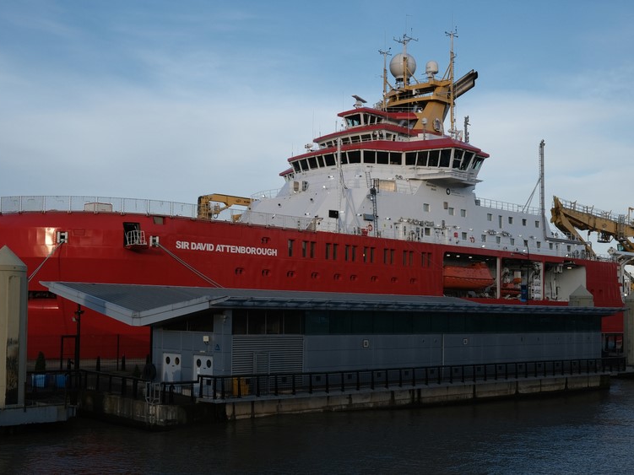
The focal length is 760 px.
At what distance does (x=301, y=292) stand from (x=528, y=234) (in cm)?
2679

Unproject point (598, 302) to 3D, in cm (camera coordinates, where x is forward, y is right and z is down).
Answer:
(6210, 2274, 525)

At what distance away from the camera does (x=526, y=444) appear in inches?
988

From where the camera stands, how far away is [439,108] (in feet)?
191

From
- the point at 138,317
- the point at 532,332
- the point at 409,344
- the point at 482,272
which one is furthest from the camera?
the point at 482,272

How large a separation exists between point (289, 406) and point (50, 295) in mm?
12978

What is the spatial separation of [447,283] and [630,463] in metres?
26.4

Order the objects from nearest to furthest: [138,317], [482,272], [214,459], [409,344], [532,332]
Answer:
[214,459], [138,317], [409,344], [532,332], [482,272]

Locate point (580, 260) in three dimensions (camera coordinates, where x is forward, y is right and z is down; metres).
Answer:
(59.90, 20.50, 1.77)

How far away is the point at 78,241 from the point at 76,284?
15.4 feet

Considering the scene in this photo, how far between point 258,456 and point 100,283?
49.2 ft

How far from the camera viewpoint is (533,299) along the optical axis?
55991mm

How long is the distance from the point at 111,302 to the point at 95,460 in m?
7.30

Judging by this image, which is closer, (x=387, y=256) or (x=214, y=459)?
(x=214, y=459)

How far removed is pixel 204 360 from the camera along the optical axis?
26613mm

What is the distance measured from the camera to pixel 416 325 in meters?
32.7

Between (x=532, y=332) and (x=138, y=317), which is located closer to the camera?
(x=138, y=317)

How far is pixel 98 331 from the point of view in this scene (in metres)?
33.7

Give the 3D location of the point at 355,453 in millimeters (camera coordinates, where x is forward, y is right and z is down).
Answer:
(22356, 1133, 6318)

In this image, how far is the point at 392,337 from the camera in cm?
3160

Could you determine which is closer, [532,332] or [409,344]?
[409,344]

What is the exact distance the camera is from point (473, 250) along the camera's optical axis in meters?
50.7

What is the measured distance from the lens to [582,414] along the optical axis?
1247 inches
